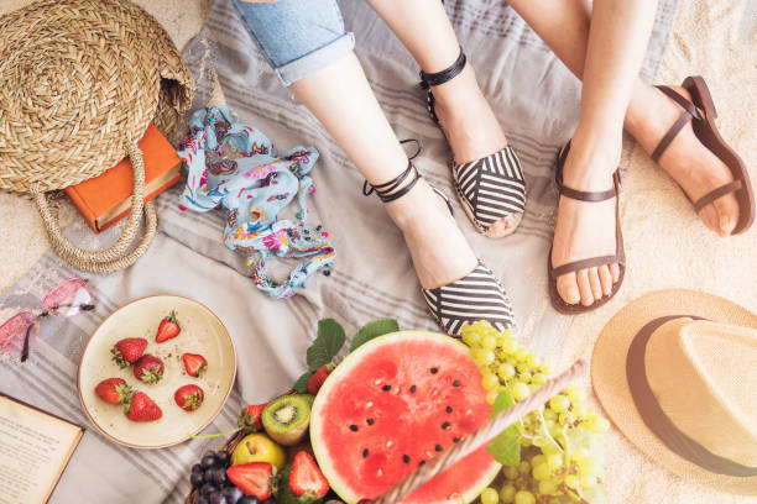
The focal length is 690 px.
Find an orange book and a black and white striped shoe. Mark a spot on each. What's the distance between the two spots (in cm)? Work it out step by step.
Orange book: at (120, 183), depth ≈ 92.4 cm
Black and white striped shoe: at (485, 174), depth ≈ 90.6 cm
Difference across the image ≈ 48.4 cm
Depth difference = 92.4 - 90.6 = 1.8 cm
Distance = √(difference across the image² + depth difference²) = √(48.4² + 1.8²) = 48.4 cm
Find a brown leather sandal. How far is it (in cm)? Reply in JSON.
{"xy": [593, 260], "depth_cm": 85.7}
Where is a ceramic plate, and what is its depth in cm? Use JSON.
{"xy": [173, 376], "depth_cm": 83.8}
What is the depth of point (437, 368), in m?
0.625
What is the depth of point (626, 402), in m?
0.820
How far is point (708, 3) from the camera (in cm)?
103.2
